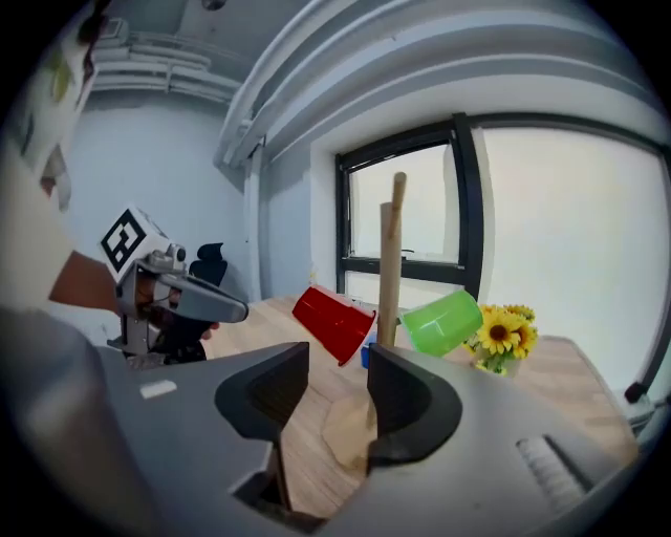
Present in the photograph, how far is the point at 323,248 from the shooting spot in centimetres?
115.3

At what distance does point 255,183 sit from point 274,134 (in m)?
0.476

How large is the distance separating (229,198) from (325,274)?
141.8 cm

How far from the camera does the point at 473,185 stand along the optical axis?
593mm

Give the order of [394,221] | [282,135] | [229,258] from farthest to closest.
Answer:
1. [229,258]
2. [282,135]
3. [394,221]

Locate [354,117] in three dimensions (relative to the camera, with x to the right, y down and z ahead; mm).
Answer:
(96, -855, 718)

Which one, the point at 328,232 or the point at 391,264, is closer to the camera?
the point at 391,264

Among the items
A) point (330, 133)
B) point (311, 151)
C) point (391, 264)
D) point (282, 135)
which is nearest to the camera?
point (391, 264)

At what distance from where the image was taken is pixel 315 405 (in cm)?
24.9

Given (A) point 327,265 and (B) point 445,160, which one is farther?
(A) point 327,265

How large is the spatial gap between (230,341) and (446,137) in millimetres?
1377

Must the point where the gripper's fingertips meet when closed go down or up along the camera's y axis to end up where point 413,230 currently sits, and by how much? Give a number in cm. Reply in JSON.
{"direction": "up", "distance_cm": 27.8}

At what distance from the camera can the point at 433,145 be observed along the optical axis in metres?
0.719

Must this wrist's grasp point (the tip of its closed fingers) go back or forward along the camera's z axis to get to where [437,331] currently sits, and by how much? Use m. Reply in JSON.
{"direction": "forward", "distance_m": 0.023}

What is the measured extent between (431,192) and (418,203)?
0.105 meters

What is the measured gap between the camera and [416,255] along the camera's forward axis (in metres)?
0.948

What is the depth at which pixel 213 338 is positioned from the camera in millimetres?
429

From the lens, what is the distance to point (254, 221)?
4.386 feet

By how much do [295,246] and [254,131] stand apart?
1008mm

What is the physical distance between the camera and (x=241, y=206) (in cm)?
159.9

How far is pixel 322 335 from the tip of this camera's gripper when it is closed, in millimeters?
11

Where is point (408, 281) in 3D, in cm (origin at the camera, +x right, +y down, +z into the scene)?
(45.3, 10.6, 97.2)

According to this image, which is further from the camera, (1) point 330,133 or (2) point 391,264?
(1) point 330,133

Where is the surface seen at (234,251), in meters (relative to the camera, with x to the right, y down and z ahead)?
(-1.178, -0.159, 1.600)

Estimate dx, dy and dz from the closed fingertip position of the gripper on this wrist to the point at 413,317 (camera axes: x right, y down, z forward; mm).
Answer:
(83, 0, 40)

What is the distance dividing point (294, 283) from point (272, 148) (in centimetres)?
133.5

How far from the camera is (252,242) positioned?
135.7 cm
